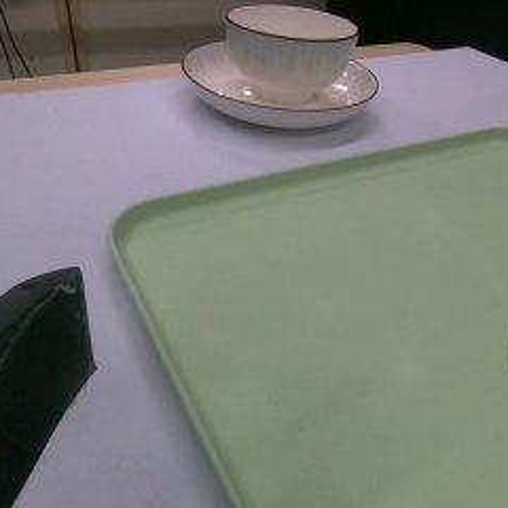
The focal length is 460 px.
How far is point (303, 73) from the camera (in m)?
0.38
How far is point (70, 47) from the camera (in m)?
1.42
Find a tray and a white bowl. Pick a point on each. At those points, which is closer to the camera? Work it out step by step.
Tray: at (329, 278), depth ≈ 25.6 cm
White bowl: at (291, 43), depth ≈ 35.9 cm
Depths: 25.6 < 35.9
Answer: tray
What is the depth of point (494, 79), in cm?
55.1
